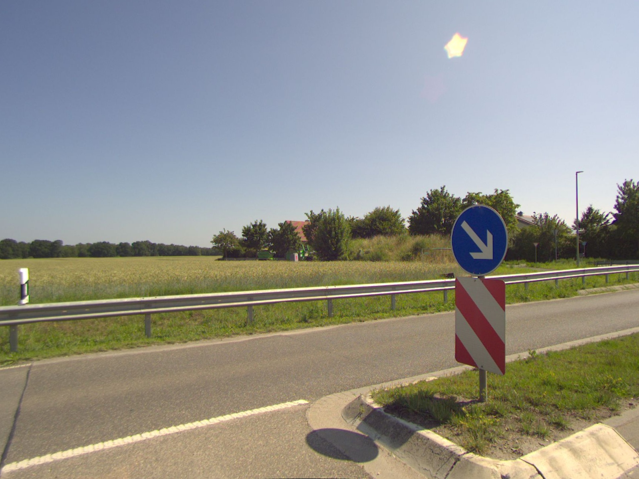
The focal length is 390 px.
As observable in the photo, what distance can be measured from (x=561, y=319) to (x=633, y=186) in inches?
2485

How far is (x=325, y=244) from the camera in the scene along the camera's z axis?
52.8 m

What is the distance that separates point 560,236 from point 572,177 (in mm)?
32268

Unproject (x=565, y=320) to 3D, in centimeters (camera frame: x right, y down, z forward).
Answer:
(425, 134, 688)

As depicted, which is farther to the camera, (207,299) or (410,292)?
(410,292)

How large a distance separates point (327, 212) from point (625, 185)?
41685 millimetres

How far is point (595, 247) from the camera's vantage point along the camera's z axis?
188 ft

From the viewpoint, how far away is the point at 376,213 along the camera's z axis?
63.7 metres

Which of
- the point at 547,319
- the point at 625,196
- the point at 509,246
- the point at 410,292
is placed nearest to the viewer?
the point at 547,319

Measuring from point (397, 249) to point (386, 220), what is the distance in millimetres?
18929

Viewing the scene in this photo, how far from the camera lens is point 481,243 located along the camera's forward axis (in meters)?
3.44

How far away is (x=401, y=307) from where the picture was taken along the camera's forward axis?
8.70 m

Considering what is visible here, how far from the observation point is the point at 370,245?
4981cm

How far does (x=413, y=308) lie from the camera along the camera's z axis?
8682 mm

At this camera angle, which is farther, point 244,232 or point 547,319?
point 244,232

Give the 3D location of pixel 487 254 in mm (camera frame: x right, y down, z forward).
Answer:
(1408, 119, 3323)

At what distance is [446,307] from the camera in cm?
870

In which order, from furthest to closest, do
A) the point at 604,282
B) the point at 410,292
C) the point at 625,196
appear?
the point at 625,196
the point at 604,282
the point at 410,292

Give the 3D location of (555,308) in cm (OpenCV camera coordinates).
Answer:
(510, 143, 861)

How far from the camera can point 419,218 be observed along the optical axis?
178 ft

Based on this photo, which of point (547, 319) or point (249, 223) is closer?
point (547, 319)

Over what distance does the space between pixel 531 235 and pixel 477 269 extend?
6813cm

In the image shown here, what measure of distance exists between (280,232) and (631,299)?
67021mm
